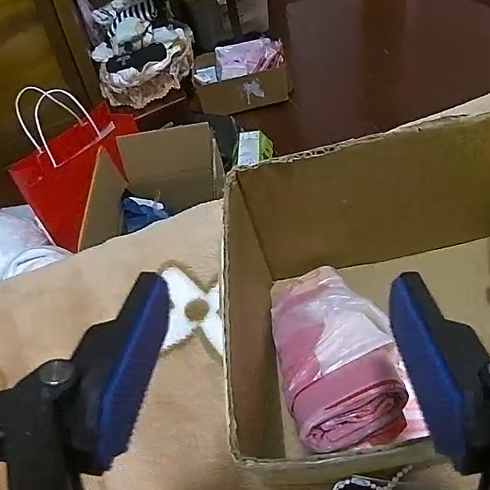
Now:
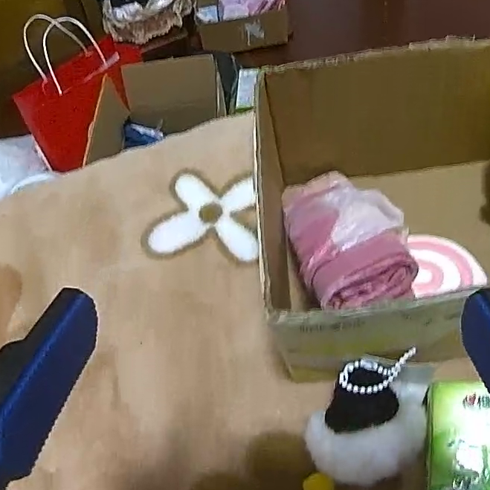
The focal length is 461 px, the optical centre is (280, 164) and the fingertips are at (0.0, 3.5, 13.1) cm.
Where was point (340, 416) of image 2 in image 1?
out of view
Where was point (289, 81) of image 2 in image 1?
[265, 177]
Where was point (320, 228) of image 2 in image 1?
[303, 342]
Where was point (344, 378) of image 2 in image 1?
out of view
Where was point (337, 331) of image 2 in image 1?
[315, 469]
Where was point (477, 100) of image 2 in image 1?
[477, 176]
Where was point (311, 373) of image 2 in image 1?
[301, 486]
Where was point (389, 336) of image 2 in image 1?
[377, 466]
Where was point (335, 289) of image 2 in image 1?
[315, 422]
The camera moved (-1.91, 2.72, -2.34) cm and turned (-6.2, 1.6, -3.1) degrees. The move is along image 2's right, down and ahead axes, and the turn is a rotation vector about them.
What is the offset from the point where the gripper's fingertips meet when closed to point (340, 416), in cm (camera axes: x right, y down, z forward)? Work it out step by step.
Match in image 1: out of view, so can't triangulate
Estimated depth ≈ 19.7 cm
Right of the camera ≈ 2.9 cm
Down from the camera ≈ 12.2 cm
From the fingertips = (right, down, depth) - fingertips = (2.9, 12.2, 19.7) - (0.0, 3.5, 13.1) = (2.9, 8.7, 6.6) cm
Would the fingertips close on that exact spot? no
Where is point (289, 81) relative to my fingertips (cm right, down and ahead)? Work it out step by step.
Match in image 1: (265, 177)
Lens distortion: small
Without the rotation = (265, 177) rotated by (6.2, -1.6, 3.1) degrees = (253, 126)
Disparity in y = 126 - 81 = 45 px
Pixels from centre = 126 - 164 = -38 px
Depth = (focal length · move down - pixels from centre · move ahead) / disparity = (461 · 2.72 - (-38) · (-2.34)) / 45 = (1253.92 - 88.92) / 45 = 1165 / 45 = 25.9 cm
Right of the camera = (x - centre x) · depth / focal length = (289 - 280) · 25.9 / 461 = 0.5 cm
Down from the camera = (y - centre y) · depth / focal length = (81 - 164) · 25.9 / 461 = -4.7 cm
From the fingertips = (right, down, depth) - fingertips = (0.5, -4.7, 25.9) - (0.0, 3.5, 13.1) = (0.5, -8.2, 12.8) cm
Would the fingertips close on that exact spot? no
